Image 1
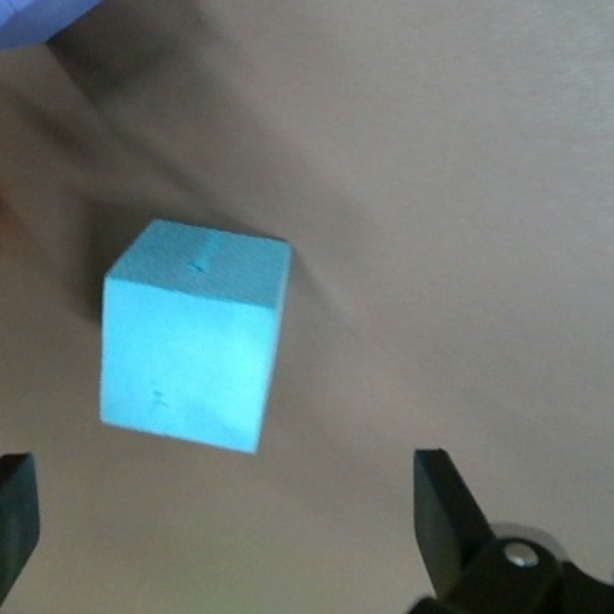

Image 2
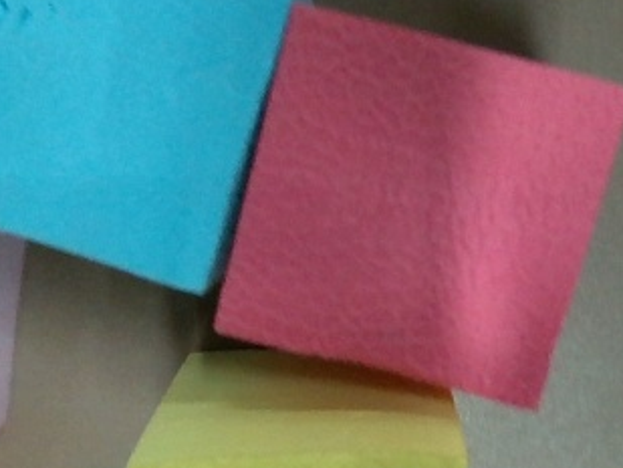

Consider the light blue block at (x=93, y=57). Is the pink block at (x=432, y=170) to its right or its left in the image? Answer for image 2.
right
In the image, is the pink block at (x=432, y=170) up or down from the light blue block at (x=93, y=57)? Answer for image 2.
down
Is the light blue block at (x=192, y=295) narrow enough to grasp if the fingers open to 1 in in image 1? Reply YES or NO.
NO
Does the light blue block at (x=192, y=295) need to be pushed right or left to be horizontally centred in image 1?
right
